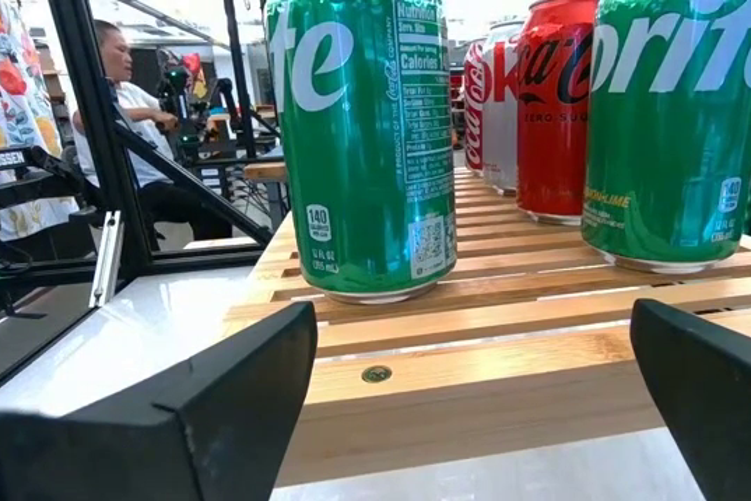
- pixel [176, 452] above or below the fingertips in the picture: below
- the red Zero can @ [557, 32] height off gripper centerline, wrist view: up 0.081 metres
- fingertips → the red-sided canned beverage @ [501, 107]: 0.267 metres
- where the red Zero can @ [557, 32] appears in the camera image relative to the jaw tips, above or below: above
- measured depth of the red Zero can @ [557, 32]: 0.237 metres
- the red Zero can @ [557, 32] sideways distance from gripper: right 0.054 metres
